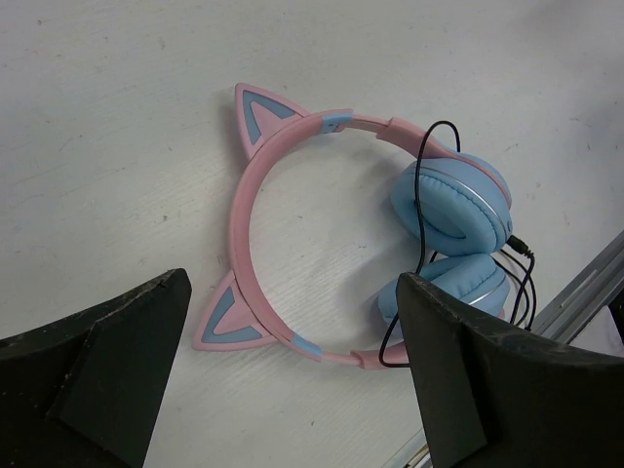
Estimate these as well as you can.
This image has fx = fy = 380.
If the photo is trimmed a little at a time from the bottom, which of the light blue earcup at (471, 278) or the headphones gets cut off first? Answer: the light blue earcup
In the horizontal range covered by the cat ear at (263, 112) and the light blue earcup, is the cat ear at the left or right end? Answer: left
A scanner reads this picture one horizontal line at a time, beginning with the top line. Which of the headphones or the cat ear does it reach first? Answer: the cat ear
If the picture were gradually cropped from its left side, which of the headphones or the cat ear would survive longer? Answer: the headphones
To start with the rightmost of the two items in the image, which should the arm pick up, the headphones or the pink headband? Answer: the headphones
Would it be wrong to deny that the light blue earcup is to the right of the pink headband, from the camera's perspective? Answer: yes
